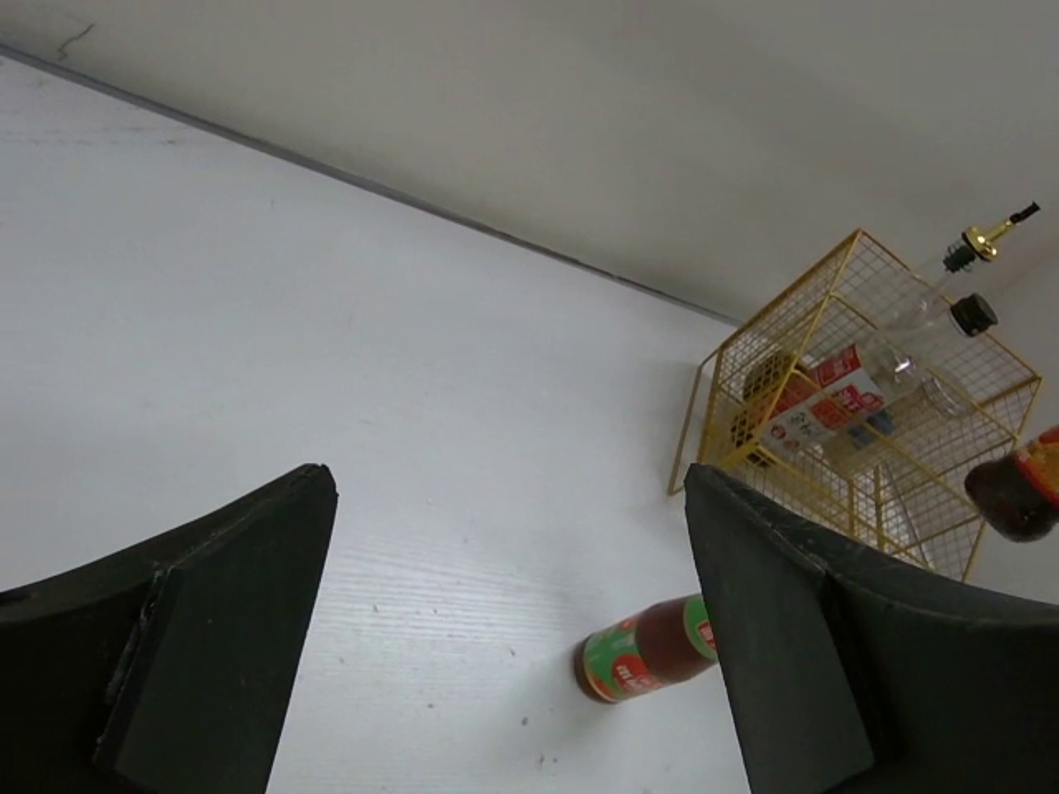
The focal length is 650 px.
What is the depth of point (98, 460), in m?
0.41
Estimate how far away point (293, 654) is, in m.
0.12
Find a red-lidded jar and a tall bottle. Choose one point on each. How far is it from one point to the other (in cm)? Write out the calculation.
Red-lidded jar: at (659, 645), depth ≈ 42.0 cm
Tall bottle: at (1023, 500), depth ≈ 42.1 cm
Gap across the image ≈ 25.8 cm
Depth gap = 42.1 - 42.0 = 0.1 cm
Distance = √(gap across the image² + depth gap²) = √(25.8² + 0.1²) = 25.8 cm
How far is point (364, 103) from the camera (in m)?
0.61
